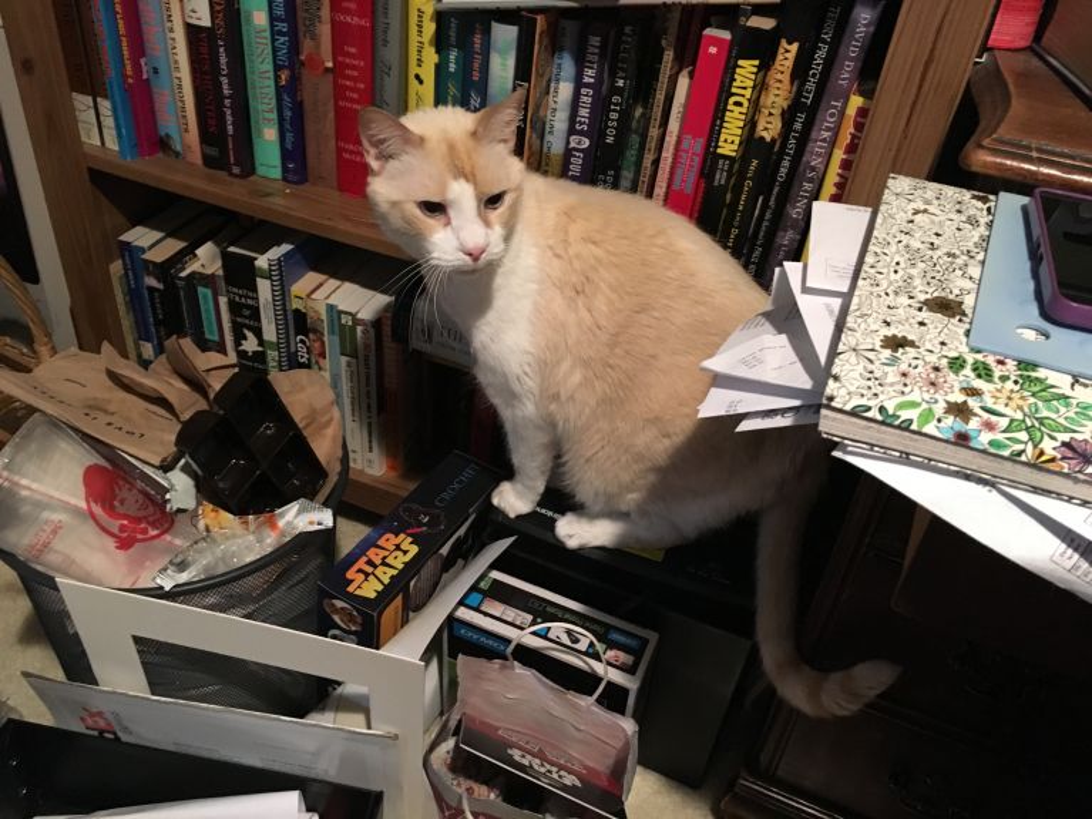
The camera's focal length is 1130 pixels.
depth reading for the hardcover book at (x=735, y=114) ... 3.9 ft.
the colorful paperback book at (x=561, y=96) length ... 0.6 ft.
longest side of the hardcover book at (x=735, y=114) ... 0.8 ft.
